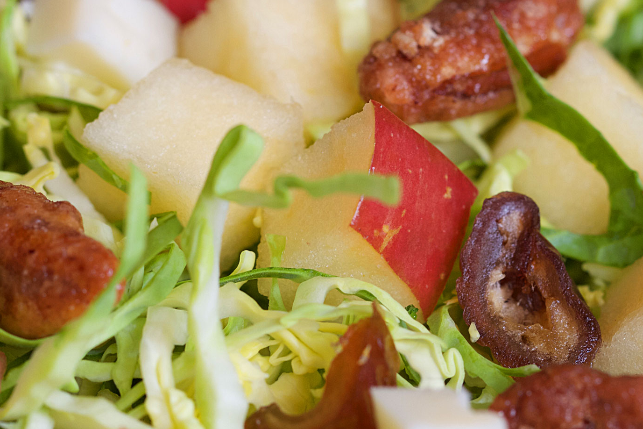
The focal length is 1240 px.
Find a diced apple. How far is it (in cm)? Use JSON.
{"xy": [189, 142], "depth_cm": 14.0}
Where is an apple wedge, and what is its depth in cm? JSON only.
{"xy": [370, 224], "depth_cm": 13.3}
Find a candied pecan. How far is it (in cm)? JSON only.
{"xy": [472, 48], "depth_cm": 15.2}
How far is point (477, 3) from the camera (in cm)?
15.8
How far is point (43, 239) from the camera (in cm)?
12.2
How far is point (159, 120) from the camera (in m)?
0.141
